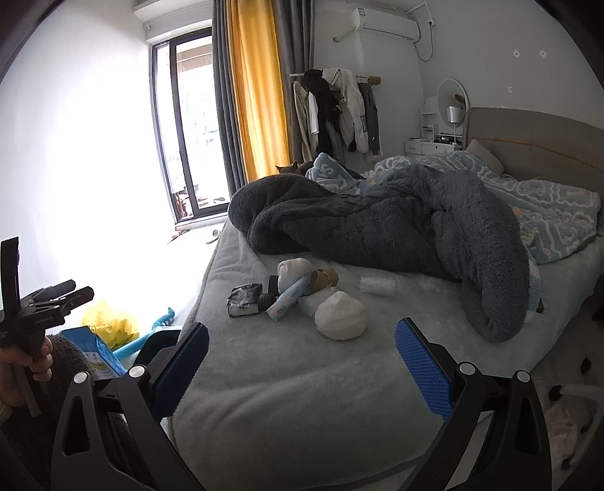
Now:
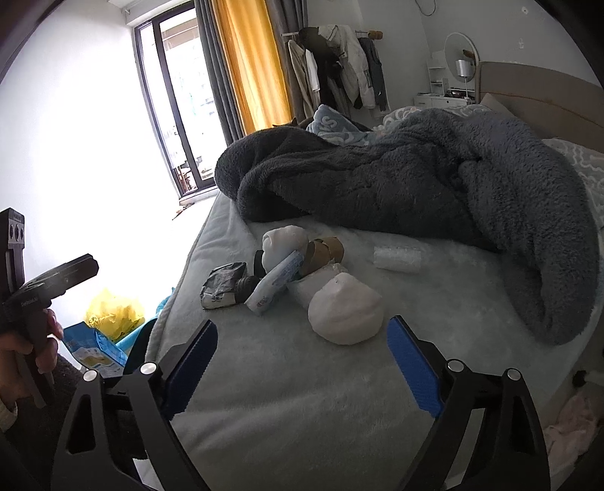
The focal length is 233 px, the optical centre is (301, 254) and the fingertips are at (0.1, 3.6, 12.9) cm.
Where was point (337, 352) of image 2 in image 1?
[335, 345]
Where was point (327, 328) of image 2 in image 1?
[328, 327]
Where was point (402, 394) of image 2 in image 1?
[381, 370]
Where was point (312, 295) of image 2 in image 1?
[317, 306]
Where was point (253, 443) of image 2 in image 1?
[276, 407]
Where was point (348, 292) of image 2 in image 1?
[343, 303]
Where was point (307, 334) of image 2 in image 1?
[313, 333]
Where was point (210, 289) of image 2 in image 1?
[235, 301]
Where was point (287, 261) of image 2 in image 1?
[299, 282]
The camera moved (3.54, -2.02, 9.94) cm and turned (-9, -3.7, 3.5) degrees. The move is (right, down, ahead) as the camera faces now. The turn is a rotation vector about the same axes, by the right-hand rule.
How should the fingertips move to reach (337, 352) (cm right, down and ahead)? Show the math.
Same point in image 1: (335, 345)
Lens distortion: small
Corrected for the turn = (335, 345) rotated by (9, 3.7, -3.5) degrees = (353, 303)
Parallax in y = 303 - 352 = -49 px
Pixels from centre = 303 - 254 = 49 px
Depth = (focal length * move down - pixels from centre * move ahead) / parallax = (233 * (-2.02) - 49 * 9.94) / (-49) = (-470.66 - 487.06) / (-49) = -957.72 / (-49) = 19.5 cm
Right of the camera: about 3.3 cm
Down from the camera: about 8.9 cm
From the fingertips = (right, down, depth) - fingertips = (3.3, 8.9, 19.5) - (0.1, 3.6, 12.9) = (3.2, 5.3, 6.6) cm
Between the fingers? no
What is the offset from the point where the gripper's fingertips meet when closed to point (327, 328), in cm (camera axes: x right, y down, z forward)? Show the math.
Same point in image 1: (328, 327)
Lens distortion: small
Corrected for the turn = (328, 327) rotated by (9, 3.7, -3.5) degrees = (345, 287)
Parallax in y = 287 - 328 = -41 px
Pixels from centre = 287 - 254 = 33 px
Depth = (focal length * move down - pixels from centre * move ahead) / parallax = (233 * (-2.02) - 33 * 9.94) / (-41) = (-470.66 - 328.02) / (-41) = -798.68 / (-41) = 19.5 cm
Right of the camera: about 2.3 cm
Down from the camera: about 6.5 cm
From the fingertips = (right, down, depth) - fingertips = (2.3, 6.5, 19.5) - (0.1, 3.6, 12.9) = (2.2, 2.9, 6.6) cm
Between the fingers? no
